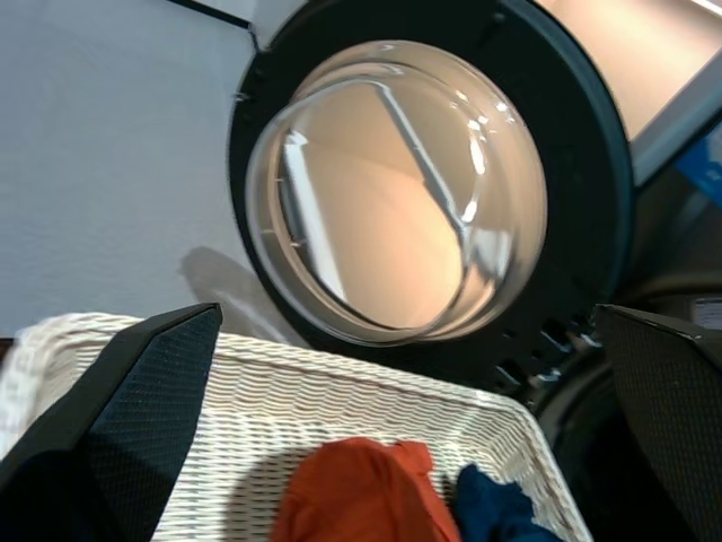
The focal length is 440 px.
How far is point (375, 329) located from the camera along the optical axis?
0.41 metres

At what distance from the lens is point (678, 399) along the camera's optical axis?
3.17 inches

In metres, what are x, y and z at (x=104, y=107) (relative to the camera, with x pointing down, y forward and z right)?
(-0.376, 0.982, -0.571)

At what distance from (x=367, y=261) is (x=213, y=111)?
0.97m

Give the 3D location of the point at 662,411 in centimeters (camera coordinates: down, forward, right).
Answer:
(2.6, 8.4, 5.9)

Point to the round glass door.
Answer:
(395, 203)

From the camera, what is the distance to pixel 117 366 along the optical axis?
74 mm

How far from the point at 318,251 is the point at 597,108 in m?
0.26

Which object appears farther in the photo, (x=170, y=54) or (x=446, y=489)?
(x=170, y=54)

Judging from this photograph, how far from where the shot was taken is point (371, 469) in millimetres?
318

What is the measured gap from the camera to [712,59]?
0.34 meters

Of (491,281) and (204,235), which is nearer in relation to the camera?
(491,281)

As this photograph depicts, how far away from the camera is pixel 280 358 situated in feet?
0.97

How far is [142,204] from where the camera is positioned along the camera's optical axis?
0.85m

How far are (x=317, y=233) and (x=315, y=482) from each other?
8.56 inches

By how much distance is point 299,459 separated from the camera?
0.32m

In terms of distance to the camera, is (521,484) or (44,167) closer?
(521,484)

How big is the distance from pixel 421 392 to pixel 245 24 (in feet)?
5.58
